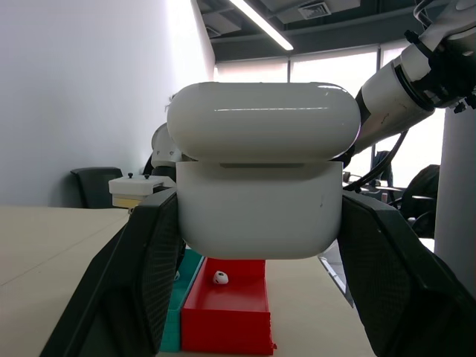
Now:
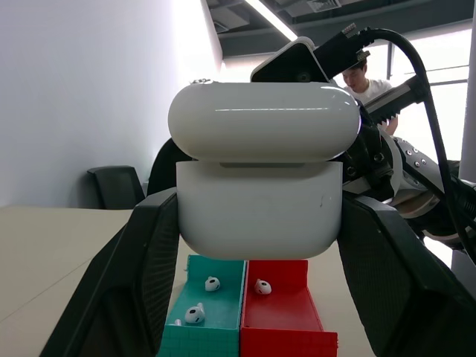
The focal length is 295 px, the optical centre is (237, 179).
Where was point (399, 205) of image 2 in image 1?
hidden
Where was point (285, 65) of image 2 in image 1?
moved
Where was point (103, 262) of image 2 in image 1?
on the gripper
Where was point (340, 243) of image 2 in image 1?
on the gripper
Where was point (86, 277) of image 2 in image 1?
on the gripper
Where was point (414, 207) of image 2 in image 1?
hidden
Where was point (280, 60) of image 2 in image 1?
moved
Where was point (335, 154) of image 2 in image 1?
on the gripper
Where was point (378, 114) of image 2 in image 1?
moved
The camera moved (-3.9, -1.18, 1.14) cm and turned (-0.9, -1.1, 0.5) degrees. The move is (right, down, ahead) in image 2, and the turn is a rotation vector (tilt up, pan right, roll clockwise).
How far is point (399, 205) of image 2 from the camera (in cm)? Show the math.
Same point in image 1: hidden, so can't triangulate
Depth ≈ 26.5 cm
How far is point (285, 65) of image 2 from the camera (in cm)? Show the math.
Same point in image 1: it moved, so can't triangulate
Depth ≈ 15.8 cm
